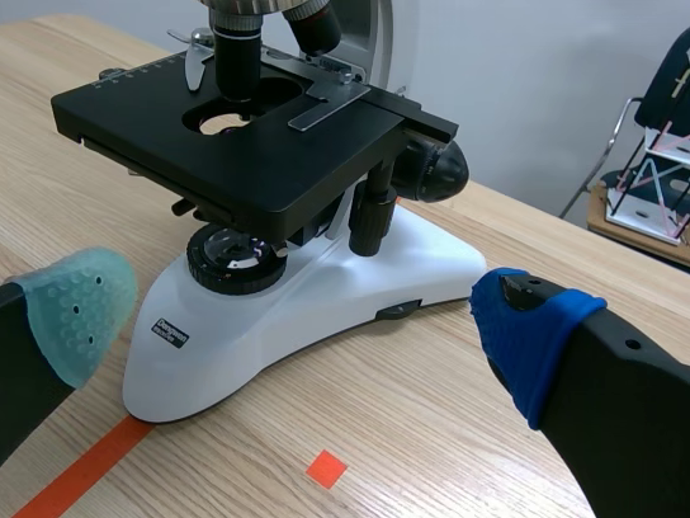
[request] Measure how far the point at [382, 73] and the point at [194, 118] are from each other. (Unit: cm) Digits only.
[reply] 11.5
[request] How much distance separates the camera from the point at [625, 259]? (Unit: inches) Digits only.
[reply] 20.6
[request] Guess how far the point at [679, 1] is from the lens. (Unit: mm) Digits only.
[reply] 1241
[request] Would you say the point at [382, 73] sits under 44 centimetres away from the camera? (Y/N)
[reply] Y
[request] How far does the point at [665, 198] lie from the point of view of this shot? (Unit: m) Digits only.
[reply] 1.219
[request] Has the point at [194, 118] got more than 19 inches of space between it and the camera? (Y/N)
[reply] N
